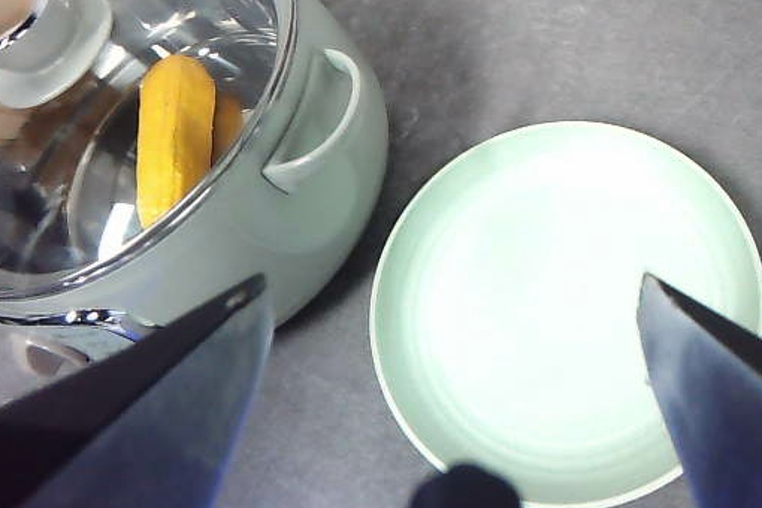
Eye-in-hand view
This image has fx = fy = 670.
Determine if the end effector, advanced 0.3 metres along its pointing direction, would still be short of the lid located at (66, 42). nope
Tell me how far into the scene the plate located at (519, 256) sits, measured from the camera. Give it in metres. roughly 0.383 metres
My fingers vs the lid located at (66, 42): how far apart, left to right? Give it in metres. left by 0.187 metres
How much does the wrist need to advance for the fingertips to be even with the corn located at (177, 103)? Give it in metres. roughly 0.277 metres
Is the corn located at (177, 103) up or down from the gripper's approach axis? down
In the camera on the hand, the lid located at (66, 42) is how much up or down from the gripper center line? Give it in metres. up by 0.008 metres
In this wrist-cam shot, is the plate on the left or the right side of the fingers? right
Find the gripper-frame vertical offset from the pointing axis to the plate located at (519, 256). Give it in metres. down by 0.117 metres
